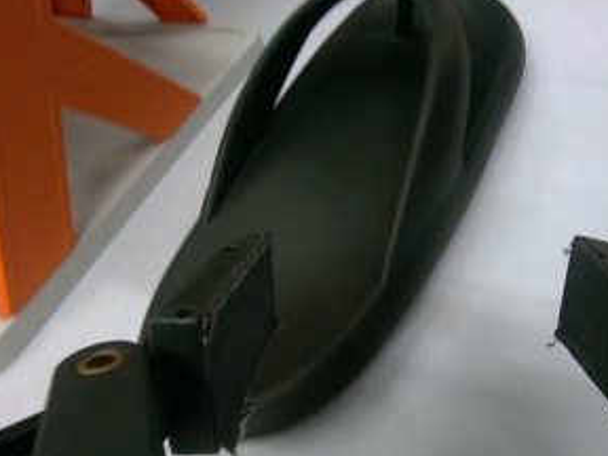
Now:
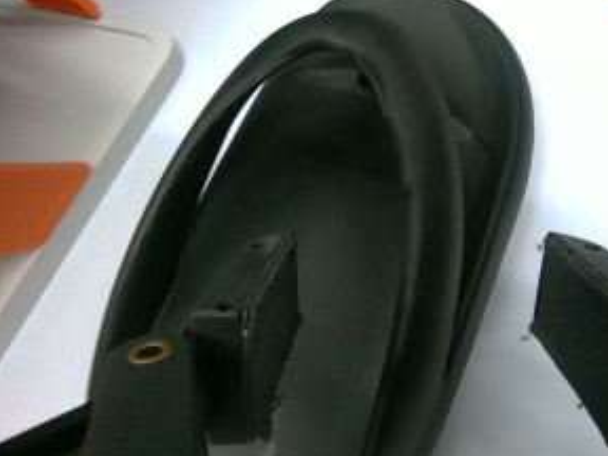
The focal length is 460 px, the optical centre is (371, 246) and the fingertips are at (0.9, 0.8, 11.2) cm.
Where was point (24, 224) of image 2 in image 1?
[157, 118]
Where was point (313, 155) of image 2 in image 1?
[362, 73]
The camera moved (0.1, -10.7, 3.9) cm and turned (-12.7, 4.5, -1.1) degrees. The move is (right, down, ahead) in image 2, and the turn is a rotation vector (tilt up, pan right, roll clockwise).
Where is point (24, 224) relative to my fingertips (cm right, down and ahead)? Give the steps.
Same point in image 1: (157, 118)
Lens distortion: small
With the camera's turn undone = (157, 118) rotated by (12.7, -4.5, 1.1) degrees = (91, -15)
Shift in y = -15 - 224 = -239 px
Pixels from centre = -15 - 246 = -261 px
Depth = (focal length * move down - pixels from centre * move ahead) / shift = (460 * (-10.7) - (-261) * 3.9) / (-239) = (-4922 - (-1017.9)) / (-239) = -3904.1 / (-239) = 16.3 cm
Right of the camera ≈ -12.5 cm
Down from the camera ≈ -0.8 cm
From the fingertips = (right, down, depth) - fingertips = (-12.5, -0.8, 16.3) - (0.9, 0.8, 11.2) = (-13.4, -1.6, 5.1) cm
Between the fingers? no
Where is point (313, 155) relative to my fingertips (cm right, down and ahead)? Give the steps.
Same point in image 1: (362, 73)
Lens distortion: small
With the camera's turn undone = (362, 73) rotated by (12.7, -4.5, 1.1) degrees = (327, -58)
Shift in y = -58 - 155 = -213 px
Pixels from centre = -58 - 246 = -304 px
Depth = (focal length * move down - pixels from centre * move ahead) / shift = (460 * (-10.7) - (-304) * 3.9) / (-213) = (-4922 - (-1185.6)) / (-213) = -3736.4 / (-213) = 17.5 cm
Right of the camera = (x - centre x) * depth / focal length = (313 - 371) * 17.5 / 460 = -2.2 cm
Down from the camera = (y - centre y) * depth / focal length = (155 - 246) * 17.5 / 460 = -3.5 cm
From the fingertips = (right, down, depth) - fingertips = (-2.2, -3.5, 17.5) - (0.9, 0.8, 11.2) = (-3.1, -4.3, 6.3) cm
Between the fingers? no
